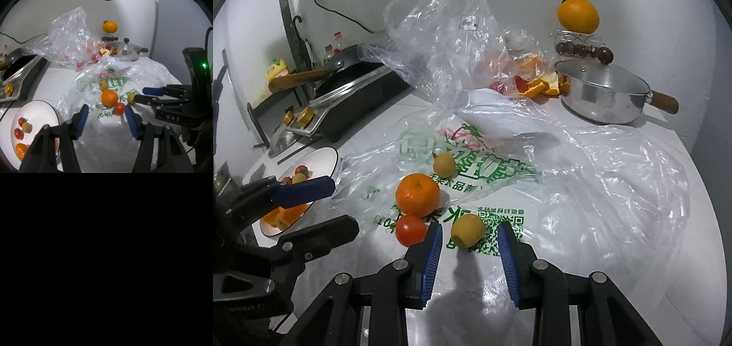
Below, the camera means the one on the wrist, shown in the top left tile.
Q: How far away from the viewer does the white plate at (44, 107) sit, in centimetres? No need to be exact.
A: That's 15 cm.
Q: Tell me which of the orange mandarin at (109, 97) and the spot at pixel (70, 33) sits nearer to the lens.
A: Pretty sure it's the orange mandarin at (109, 97).
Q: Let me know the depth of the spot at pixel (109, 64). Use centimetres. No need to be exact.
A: Its depth is about 22 cm.
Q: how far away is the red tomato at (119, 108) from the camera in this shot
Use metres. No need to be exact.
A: 0.16 m.
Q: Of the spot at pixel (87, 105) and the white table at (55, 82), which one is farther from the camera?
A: The white table at (55, 82) is deeper.
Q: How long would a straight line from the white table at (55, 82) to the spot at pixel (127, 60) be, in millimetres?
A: Close to 259 mm.
